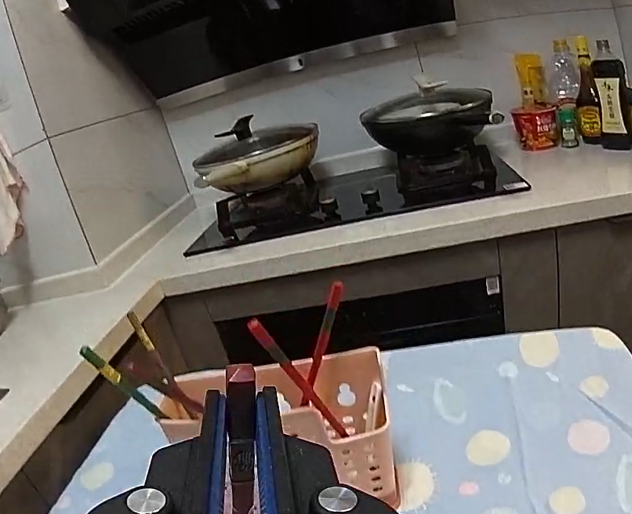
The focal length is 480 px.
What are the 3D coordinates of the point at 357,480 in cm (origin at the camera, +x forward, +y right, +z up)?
(38.0, 3.9, -18.7)

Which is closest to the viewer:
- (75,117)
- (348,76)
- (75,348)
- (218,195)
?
(75,348)

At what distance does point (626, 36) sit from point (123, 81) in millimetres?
1470

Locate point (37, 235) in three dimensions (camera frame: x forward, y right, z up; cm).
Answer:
(97.6, -62.8, 5.6)

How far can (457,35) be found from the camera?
1.24 metres

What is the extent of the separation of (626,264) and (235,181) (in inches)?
34.00

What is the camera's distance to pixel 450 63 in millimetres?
1271

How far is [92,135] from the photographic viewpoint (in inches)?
41.01

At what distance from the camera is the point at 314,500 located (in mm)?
77

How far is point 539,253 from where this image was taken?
33.57 inches

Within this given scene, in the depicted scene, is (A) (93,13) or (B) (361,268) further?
(A) (93,13)

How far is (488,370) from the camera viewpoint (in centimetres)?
53.7

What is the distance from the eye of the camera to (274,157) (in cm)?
106.6

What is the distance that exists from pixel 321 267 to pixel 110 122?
0.68 metres

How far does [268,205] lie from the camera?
1173 mm

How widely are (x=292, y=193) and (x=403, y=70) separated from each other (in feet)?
1.64

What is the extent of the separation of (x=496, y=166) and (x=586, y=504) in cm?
86.4

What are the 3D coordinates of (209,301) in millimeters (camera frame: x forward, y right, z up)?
(981, -217, -92)

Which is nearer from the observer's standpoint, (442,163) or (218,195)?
(442,163)

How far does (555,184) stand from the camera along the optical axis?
898 millimetres

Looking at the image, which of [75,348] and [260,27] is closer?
[75,348]

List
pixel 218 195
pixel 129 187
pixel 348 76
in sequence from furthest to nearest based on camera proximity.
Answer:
pixel 218 195 → pixel 348 76 → pixel 129 187

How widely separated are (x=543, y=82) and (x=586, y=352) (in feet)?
3.24
